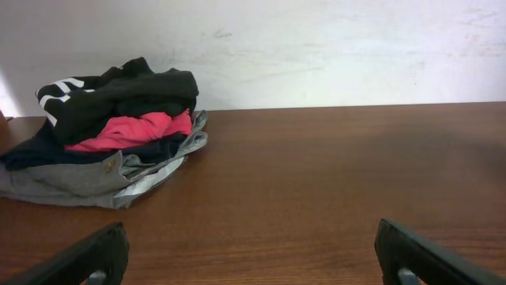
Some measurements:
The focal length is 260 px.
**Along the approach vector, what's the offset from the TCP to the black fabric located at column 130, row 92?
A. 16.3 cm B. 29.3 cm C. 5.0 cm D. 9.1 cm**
B

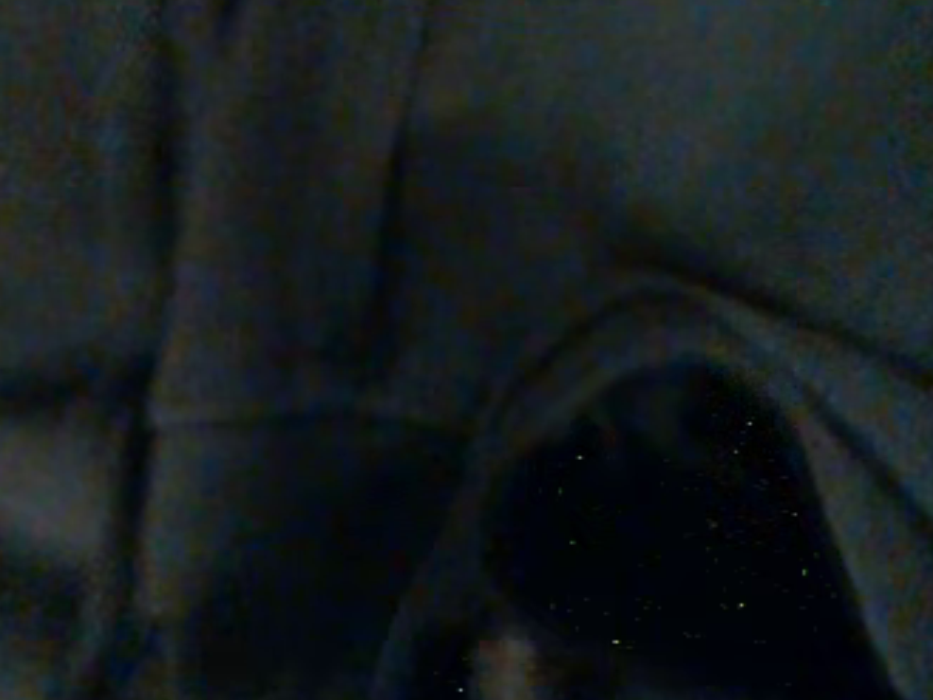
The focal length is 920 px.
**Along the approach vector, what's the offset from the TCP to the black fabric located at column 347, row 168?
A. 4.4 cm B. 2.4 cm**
A

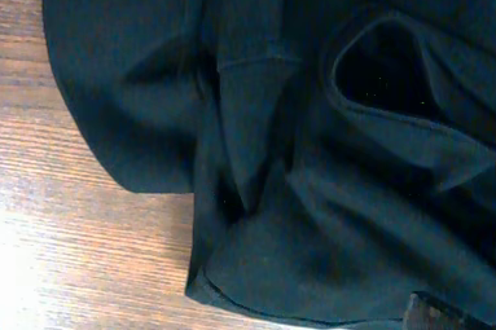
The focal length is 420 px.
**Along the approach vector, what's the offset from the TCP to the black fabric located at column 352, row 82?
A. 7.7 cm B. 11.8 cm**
A

